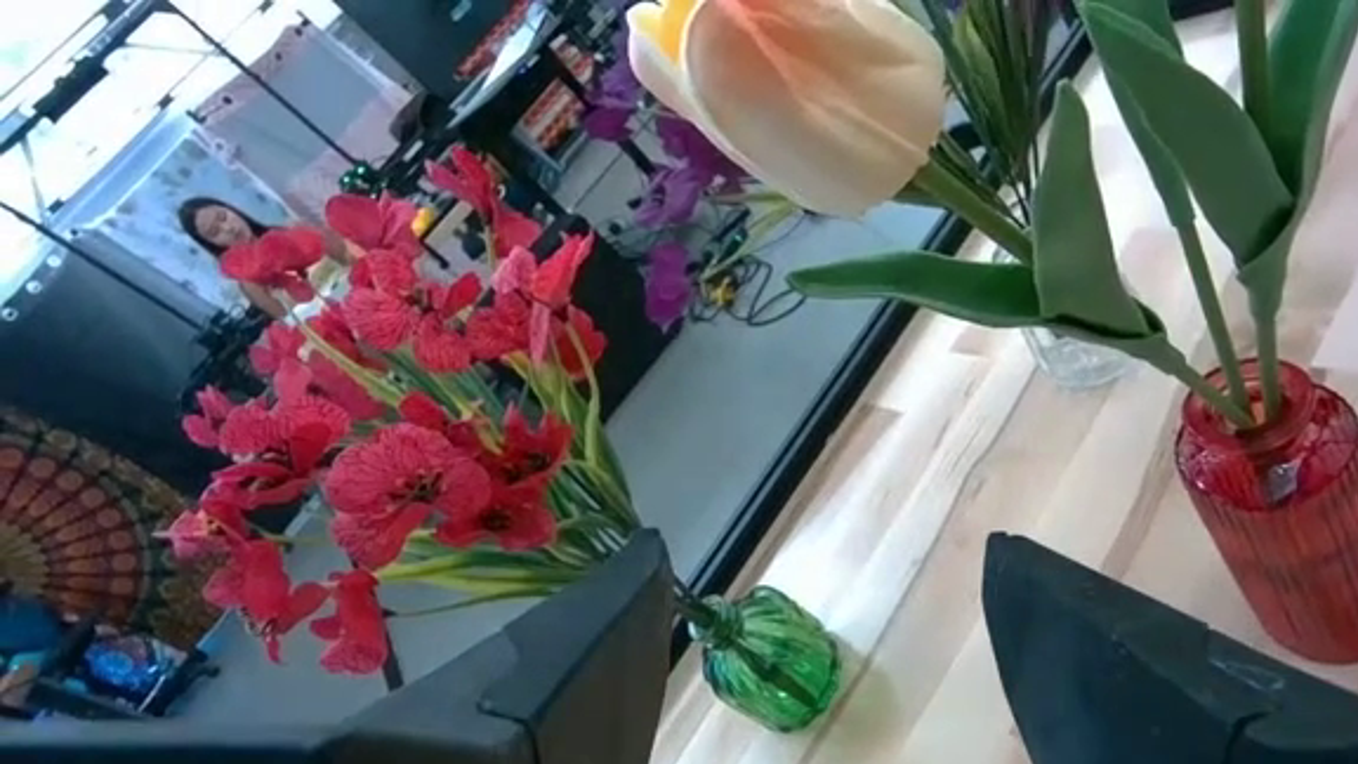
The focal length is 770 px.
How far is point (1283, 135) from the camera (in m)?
0.16
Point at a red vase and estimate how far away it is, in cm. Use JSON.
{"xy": [1281, 479], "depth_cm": 22.6}
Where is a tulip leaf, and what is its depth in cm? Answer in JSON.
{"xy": [1203, 128], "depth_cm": 15.0}
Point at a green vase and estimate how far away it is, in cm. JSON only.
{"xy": [767, 644], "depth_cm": 41.0}
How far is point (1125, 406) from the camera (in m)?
0.42
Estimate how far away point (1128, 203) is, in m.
0.51
